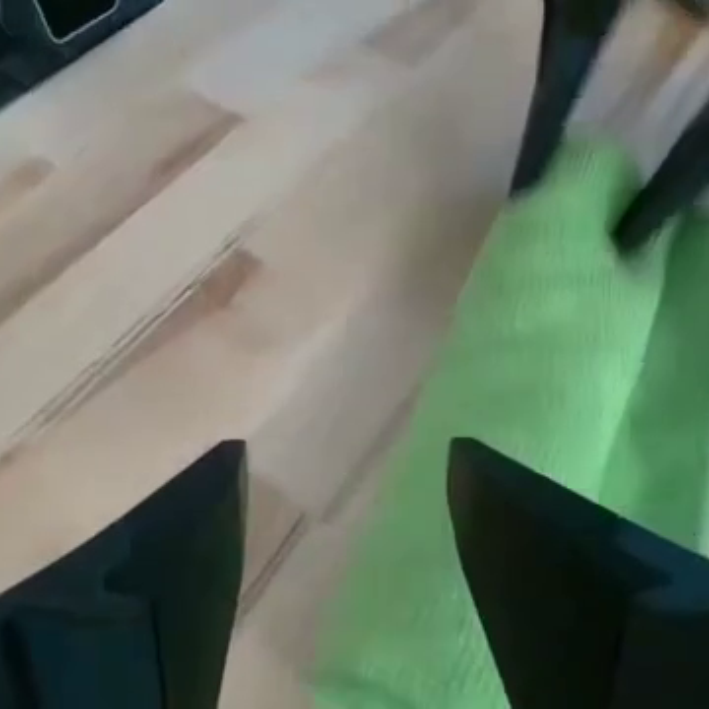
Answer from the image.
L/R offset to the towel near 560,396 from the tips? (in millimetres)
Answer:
63 mm right, more or less.
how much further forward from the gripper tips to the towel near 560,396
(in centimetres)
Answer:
About 6.7 cm along the axis.
